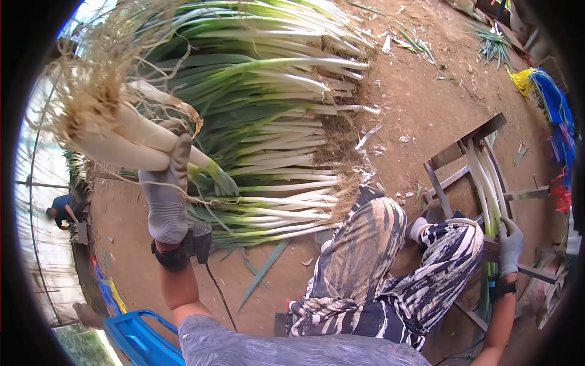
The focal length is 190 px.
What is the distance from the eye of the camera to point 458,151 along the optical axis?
1.073ft

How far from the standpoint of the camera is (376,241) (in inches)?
11.89

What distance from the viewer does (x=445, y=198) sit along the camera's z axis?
1.477 ft

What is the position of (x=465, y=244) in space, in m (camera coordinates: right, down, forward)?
(0.318, 0.107, 0.248)

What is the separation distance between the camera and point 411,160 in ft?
2.17

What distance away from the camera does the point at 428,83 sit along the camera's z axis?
0.65 m

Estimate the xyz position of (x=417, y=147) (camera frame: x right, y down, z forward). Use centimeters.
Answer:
(48.1, -17.0, 65.9)

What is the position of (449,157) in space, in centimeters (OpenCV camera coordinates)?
(38.7, -8.2, 37.4)

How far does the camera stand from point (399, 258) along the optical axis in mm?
640

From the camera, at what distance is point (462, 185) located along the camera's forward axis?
1.925 ft

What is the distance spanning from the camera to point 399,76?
687mm

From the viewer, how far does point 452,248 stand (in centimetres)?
27.3
